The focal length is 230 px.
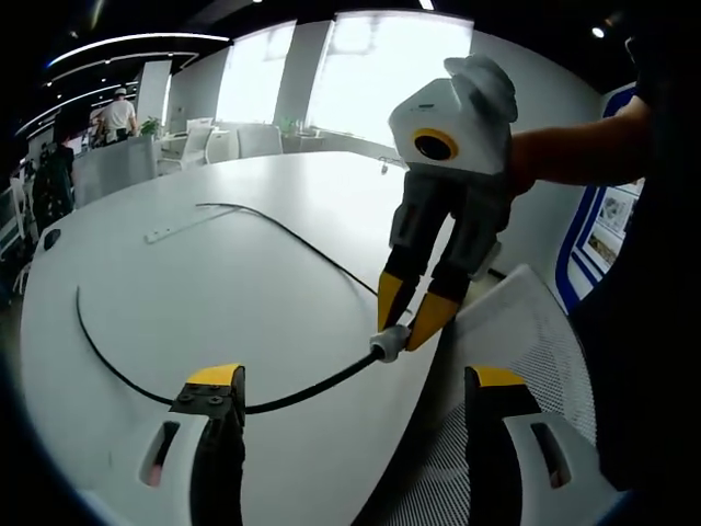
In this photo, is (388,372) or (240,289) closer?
(388,372)

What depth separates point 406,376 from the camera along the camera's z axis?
0.903 feet

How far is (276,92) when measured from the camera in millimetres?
2633

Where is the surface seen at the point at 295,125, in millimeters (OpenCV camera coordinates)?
(-809, -1899, 2657)

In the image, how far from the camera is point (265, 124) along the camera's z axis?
2844mm

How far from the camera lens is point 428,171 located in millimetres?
153

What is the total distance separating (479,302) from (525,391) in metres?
0.31

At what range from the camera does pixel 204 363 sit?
21.8 cm

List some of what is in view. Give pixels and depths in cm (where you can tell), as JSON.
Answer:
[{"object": "gland", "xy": [388, 344], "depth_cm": 15.1}, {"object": "cable", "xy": [313, 389]}]

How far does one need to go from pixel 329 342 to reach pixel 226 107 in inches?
193.10

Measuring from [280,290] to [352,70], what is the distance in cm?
291.1

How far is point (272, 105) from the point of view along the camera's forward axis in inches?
108.78

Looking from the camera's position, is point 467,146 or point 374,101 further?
point 374,101

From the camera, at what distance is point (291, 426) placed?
0.19 m

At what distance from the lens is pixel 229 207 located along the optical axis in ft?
1.85

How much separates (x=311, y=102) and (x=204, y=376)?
3265 millimetres

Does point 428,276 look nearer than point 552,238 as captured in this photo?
Yes

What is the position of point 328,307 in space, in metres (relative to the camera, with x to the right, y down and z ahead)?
(-0.041, 0.065, 0.352)
